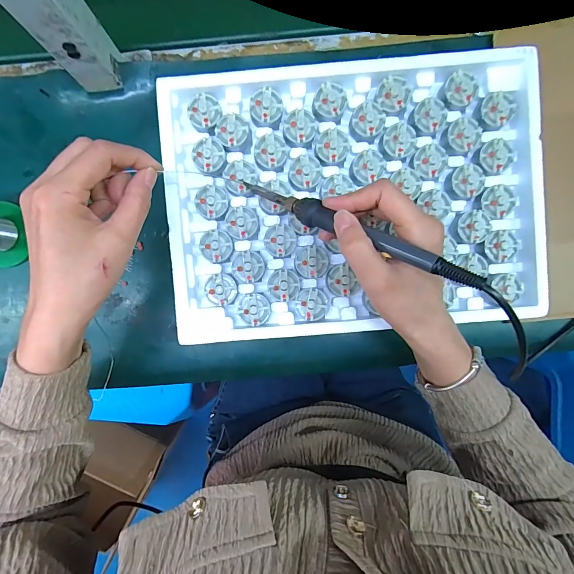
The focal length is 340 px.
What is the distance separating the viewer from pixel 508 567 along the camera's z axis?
0.603 feet

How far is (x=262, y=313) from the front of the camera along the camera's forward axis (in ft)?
1.069

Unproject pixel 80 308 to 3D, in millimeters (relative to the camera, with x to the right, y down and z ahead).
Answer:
(-142, 15, 230)

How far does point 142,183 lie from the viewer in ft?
0.820

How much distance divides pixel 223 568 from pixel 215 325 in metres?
0.187

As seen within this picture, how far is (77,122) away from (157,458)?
760 millimetres

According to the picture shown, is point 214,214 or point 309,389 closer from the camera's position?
point 214,214

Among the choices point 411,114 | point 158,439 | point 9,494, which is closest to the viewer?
point 9,494

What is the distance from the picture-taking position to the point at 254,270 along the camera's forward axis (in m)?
0.324

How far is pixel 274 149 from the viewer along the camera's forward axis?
0.321 meters

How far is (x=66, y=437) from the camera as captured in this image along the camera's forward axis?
0.830ft

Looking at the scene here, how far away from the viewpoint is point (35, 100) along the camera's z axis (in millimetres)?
356

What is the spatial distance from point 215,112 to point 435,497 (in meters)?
0.357

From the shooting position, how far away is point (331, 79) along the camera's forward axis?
0.322 metres

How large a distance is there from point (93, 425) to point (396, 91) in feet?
2.785

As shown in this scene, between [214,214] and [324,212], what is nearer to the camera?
[324,212]

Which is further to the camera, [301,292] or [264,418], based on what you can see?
[264,418]

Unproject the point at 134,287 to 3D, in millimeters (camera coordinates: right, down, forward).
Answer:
(-165, 0, 363)

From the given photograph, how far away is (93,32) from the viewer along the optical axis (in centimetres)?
30.0

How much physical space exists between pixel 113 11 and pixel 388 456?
550 millimetres

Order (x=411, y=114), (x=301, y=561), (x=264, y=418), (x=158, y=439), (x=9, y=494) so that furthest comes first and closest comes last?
(x=158, y=439) → (x=264, y=418) → (x=411, y=114) → (x=9, y=494) → (x=301, y=561)

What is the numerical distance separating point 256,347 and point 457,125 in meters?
0.291

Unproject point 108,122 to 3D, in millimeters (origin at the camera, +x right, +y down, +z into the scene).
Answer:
(-191, -176, 365)
